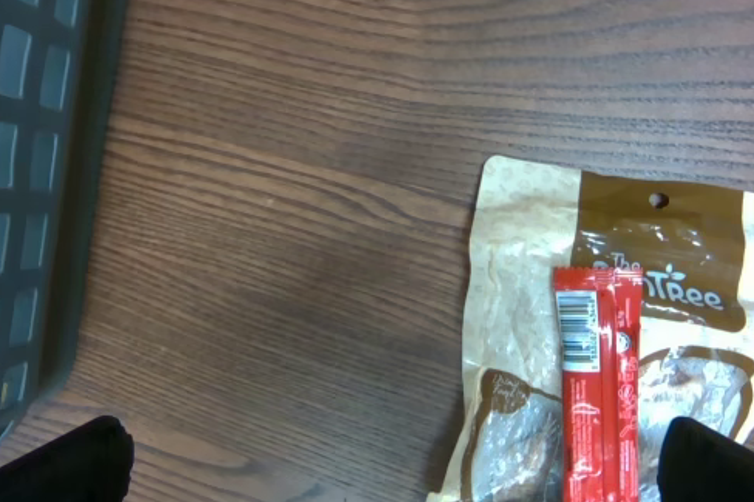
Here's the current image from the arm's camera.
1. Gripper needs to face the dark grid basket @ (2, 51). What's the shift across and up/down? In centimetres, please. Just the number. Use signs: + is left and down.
+14.3, -6.3
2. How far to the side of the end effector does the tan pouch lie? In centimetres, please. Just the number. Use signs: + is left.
-14.9
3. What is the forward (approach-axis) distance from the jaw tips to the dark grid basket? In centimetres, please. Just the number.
13.1
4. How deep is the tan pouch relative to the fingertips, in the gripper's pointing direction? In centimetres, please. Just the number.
12.2
